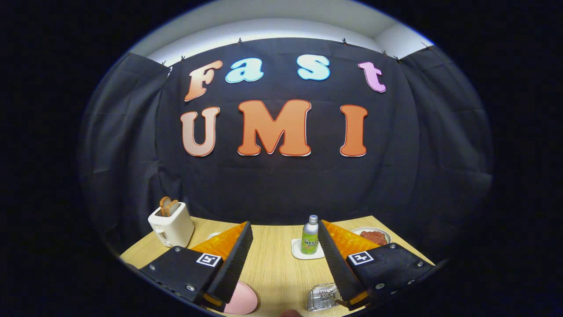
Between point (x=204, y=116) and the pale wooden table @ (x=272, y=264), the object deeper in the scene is point (x=204, y=116).
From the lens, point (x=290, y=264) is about 0.381 meters away.
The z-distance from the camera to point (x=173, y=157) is 0.734 meters.
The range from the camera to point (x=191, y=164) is 0.729 meters.
